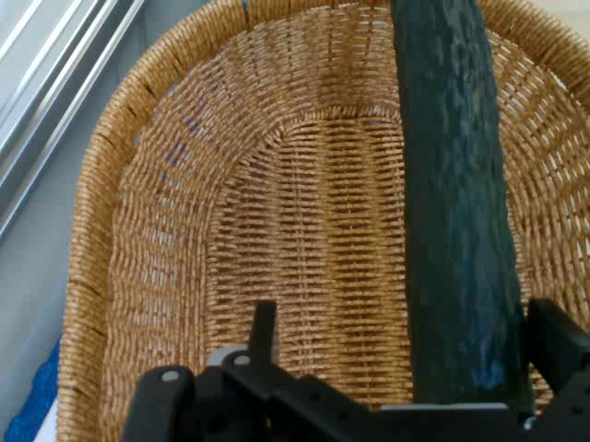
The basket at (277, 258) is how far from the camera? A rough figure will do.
12 inches

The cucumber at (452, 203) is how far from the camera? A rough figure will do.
6 inches

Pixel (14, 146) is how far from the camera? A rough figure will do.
16 inches

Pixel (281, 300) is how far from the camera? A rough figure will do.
12 inches

